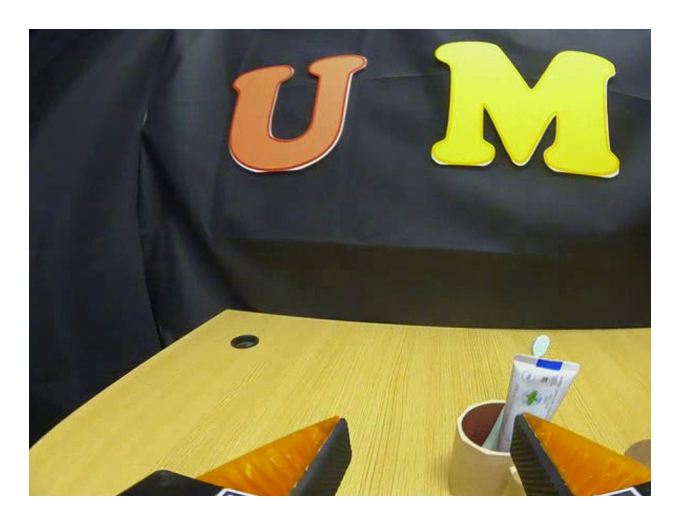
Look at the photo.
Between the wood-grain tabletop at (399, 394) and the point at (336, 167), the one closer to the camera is the wood-grain tabletop at (399, 394).
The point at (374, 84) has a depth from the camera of 56.7 cm.
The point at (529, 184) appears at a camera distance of 49.1 cm.
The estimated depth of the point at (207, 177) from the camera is 67.0 cm.
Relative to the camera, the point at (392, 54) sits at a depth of 54.8 cm.
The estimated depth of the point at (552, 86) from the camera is 44.3 cm.
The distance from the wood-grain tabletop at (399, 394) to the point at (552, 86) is 64.1 cm.
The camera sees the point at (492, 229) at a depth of 52.4 cm.
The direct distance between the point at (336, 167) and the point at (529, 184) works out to 34.6 cm.
